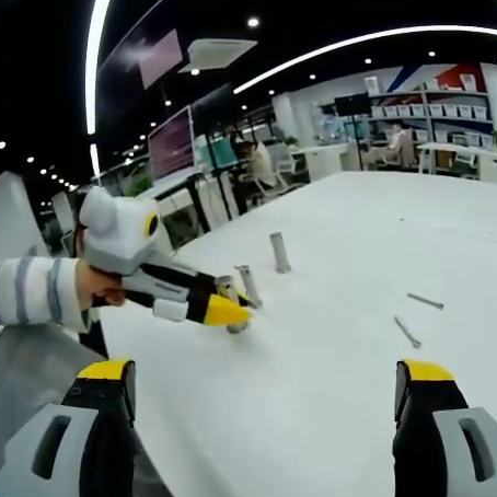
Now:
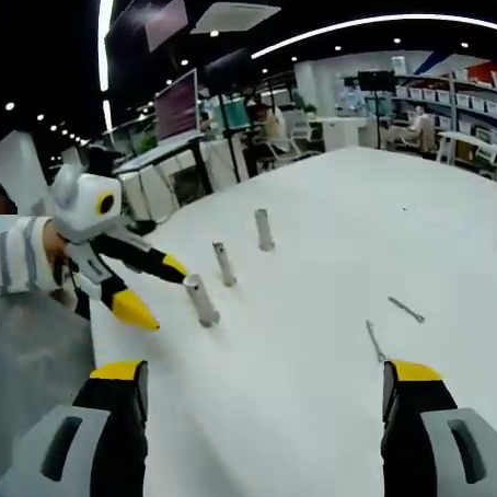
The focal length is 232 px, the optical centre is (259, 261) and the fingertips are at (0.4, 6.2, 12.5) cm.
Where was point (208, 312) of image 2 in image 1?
[239, 330]
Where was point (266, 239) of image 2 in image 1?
[283, 261]
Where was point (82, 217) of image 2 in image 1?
[129, 243]
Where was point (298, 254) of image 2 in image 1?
[316, 271]
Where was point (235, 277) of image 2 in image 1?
[260, 299]
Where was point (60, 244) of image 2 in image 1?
[98, 279]
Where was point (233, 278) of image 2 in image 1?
[258, 300]
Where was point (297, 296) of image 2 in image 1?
[324, 306]
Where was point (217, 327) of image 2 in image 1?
[248, 343]
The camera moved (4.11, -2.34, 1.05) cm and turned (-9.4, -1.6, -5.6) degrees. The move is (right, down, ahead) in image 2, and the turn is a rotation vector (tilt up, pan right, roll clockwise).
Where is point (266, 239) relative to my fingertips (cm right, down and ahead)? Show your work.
Match in image 1: (283, 261)
Lens distortion: small
With the camera's turn undone = (283, 261) rotated by (9.4, 1.6, 5.6) degrees = (292, 225)
Shift in x = 292 - 266 = 26 px
Pixels from centre = 292 - 259 = 33 px
Depth = (focal length × move right - pixels from centre × move ahead) / shift = (232 × 4.11 - 33 × 1.05) / 26 = (953.52 - 34.65) / 26 = 918.87 / 26 = 35.3 cm
Right of the camera = (x - centre x) × depth / focal length = (266 - 259) × 35.3 / 232 = 1.1 cm
Down from the camera = (y - centre y) × depth / focal length = (239 - 261) × 35.3 / 232 = -3.3 cm
From the fingertips = (right, down, depth) - fingertips = (1.1, -3.3, 35.3) - (0.4, 6.2, 12.5) = (0.7, -9.5, 22.8) cm
Is that point where the fingertips would close? no
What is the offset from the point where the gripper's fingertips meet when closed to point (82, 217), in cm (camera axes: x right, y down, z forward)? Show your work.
Match in image 1: (129, 243)
Lens distortion: too large to triangulate
Depth ≈ 18.1 cm
Right of the camera ≈ -17.8 cm
Down from the camera ≈ -4.4 cm
From the fingertips = (right, down, depth) - fingertips = (-17.8, -4.4, 18.1) - (0.4, 6.2, 12.5) = (-18.2, -10.6, 5.6) cm
Is that point where the fingertips would close? no
